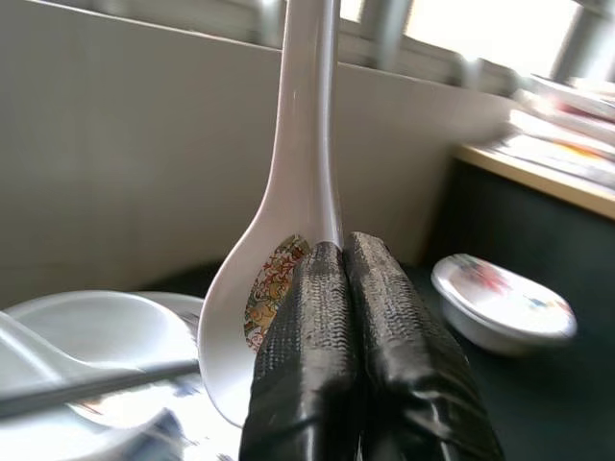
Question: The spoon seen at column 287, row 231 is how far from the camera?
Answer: 12 cm

